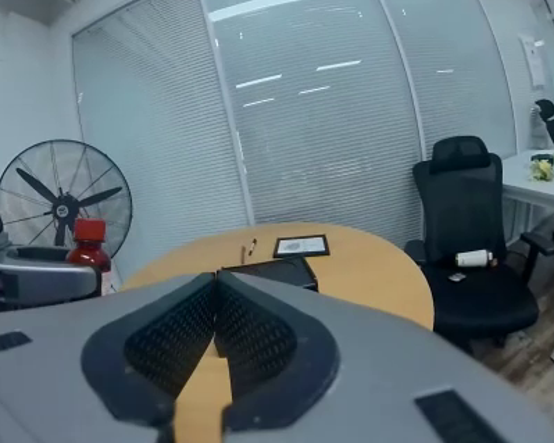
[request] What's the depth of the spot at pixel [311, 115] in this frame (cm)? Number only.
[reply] 106.5
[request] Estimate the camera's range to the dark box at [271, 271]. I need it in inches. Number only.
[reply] 23.9
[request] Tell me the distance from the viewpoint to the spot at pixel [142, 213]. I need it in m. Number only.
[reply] 1.163
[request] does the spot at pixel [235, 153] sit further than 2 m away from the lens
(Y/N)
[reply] N
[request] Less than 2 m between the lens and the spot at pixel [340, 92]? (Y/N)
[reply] Y
